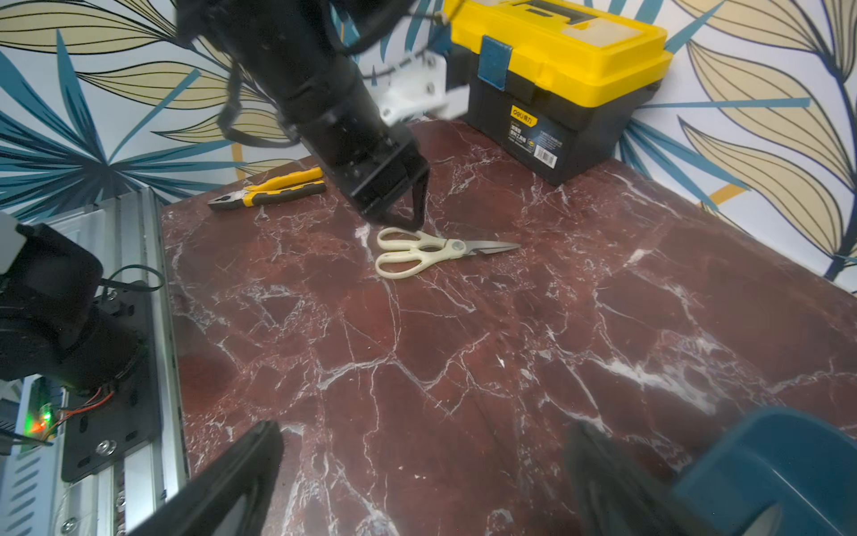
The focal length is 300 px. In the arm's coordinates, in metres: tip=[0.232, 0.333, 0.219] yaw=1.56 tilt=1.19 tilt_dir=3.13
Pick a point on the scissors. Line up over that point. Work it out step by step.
Scissors: at (444, 248)
Spot straight below the gripper: (418, 506)
Gap right in the image ≈ 0.030 m
Gap up in the image ≈ 0.256 m
Image right, in the arm's axes = (cos(yaw), sin(yaw)) = (cos(1.56), sin(1.56)) = (0.011, 1.000)
Image up, in the arm's axes = (-sin(yaw), cos(yaw)) = (-1.000, 0.011)
Move = gap right × image right + gap up × image up = 0.030 × (0.011, 1.000) + 0.256 × (-1.000, 0.011) = (-0.256, 0.033) m
Target = tip + move = (0.232, 0.333) + (-0.256, 0.033) = (-0.024, 0.366) m
Distance to move = √((-0.256)² + 0.033²) = 0.258 m
Lined up before moving (within 0.02 m)? 0.258 ≥ 0.02, so no
